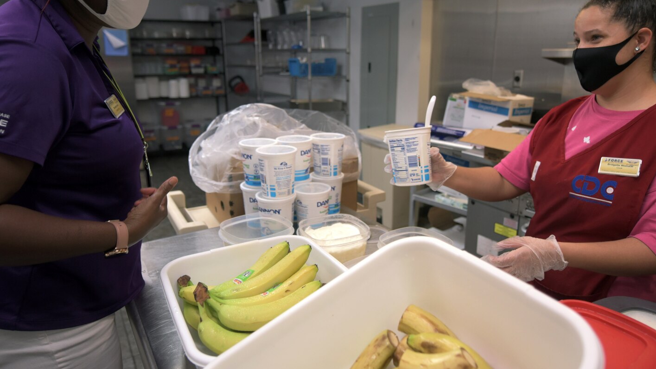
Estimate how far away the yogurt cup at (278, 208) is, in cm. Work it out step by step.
Edges: (255, 196), (295, 196)
Real size ≈ 14.2 cm
Apparent size = 295 − 255 = 40 px
Focal length ≈ 440 px
Depth = focal length × real size / apparent size = 440 × 14.2 / 40 = 156.2 cm
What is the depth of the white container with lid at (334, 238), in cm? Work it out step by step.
Edges: (309, 218), (364, 254)
Real size ≈ 20.5 cm
Apparent size = √((364 − 309)² + (254 − 218)²) = 66 px
Depth = focal length × real size / apparent size = 440 × 20.5 / 66 = 136.7 cm
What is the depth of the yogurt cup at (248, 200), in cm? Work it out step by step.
Edges: (245, 181), (250, 213)
Real size ≈ 12.5 cm
Apparent size = √((250 − 245)² + (213 − 181)²) = 32 px
Depth = focal length × real size / apparent size = 440 × 12.5 / 32 = 171.9 cm
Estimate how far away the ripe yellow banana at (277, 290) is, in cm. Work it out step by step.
Edges: (223, 304), (318, 268)
Real size ≈ 24.0 cm
Apparent size = √((318 − 223)² + (304 − 268)²) = 102 px
Depth = focal length × real size / apparent size = 440 × 24.0 / 102 = 103.5 cm
